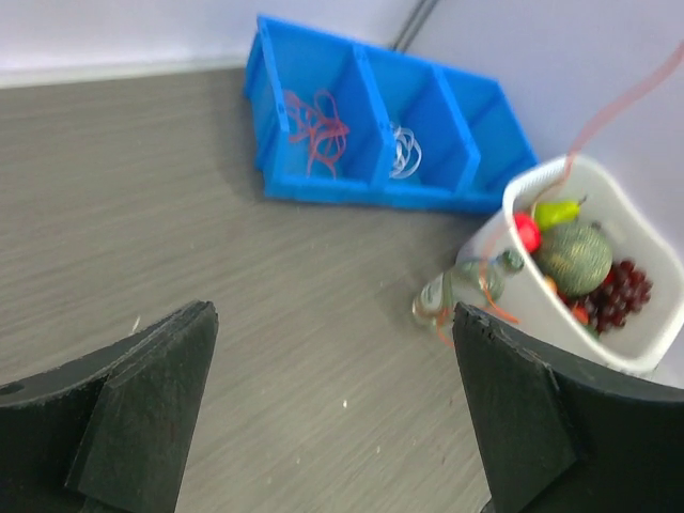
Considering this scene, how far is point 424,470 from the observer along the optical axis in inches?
18.85

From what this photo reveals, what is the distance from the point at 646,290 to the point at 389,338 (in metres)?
0.433

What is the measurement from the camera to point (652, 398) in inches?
2.47

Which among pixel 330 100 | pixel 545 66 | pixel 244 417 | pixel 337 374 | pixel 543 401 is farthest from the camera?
pixel 545 66

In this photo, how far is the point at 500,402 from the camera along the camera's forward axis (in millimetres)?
105

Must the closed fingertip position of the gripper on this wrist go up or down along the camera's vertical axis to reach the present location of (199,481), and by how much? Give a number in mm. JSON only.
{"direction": "down", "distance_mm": 186}

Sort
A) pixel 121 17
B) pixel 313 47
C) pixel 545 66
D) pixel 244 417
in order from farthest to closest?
1. pixel 545 66
2. pixel 313 47
3. pixel 121 17
4. pixel 244 417

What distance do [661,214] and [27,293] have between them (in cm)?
86.4

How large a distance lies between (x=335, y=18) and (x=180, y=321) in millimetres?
780

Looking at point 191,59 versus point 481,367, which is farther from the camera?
point 191,59

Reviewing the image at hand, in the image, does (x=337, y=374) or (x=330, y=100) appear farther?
(x=330, y=100)

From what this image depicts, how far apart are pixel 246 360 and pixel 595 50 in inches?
27.71

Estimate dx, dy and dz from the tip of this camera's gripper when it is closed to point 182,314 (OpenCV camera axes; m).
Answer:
(-0.044, -0.002, -0.026)

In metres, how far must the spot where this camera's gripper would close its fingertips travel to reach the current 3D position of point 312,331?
0.359

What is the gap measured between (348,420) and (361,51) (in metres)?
0.511

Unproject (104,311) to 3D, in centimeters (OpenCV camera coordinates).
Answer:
(-23.7, 5.2, 41.3)

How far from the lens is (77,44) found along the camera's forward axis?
1.716 feet

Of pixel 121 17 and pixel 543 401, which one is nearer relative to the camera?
pixel 543 401

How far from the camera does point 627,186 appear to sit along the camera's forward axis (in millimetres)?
691

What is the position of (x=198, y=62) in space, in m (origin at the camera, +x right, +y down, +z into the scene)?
(-0.218, -0.296, 0.629)

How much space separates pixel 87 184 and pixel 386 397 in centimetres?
42.1

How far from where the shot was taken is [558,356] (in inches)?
3.65

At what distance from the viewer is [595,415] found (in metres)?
0.067

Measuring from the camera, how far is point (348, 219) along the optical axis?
0.605 m

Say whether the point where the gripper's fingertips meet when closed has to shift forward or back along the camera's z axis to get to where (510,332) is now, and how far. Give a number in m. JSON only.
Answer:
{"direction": "back", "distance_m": 0.041}

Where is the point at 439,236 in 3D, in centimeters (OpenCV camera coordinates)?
(15.5, -3.5, 67.1)

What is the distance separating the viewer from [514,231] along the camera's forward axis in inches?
20.24
